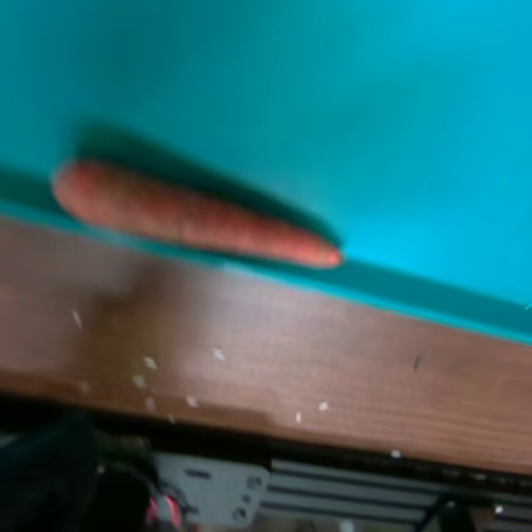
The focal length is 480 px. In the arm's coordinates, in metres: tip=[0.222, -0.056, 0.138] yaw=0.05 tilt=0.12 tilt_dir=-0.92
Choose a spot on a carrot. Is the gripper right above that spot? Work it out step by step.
Carrot: pixel (117, 200)
Where the gripper would land: (297, 172)
Error right in the picture: about -0.073 m
Error up in the picture: about -0.001 m
Picture right, in the arm's axes = (cos(yaw), sin(yaw)) = (cos(0.05), sin(0.05)) = (0.999, 0.050)
Picture up, in the arm's axes = (-sin(yaw), cos(yaw)) = (-0.050, 0.999)
Move = error right * picture right + error up * picture up = -0.073 * (0.999, 0.050) + (-0.001) * (-0.050, 0.999) = (-0.073, -0.005) m
New position = tip + move = (0.222, -0.056) + (-0.073, -0.005) = (0.149, -0.061) m
Length of the move = sqrt((-0.073)^2 + (-0.005)^2) = 0.073 m
Lined up (within 0.02 m)? 0.073 >= 0.02, so no
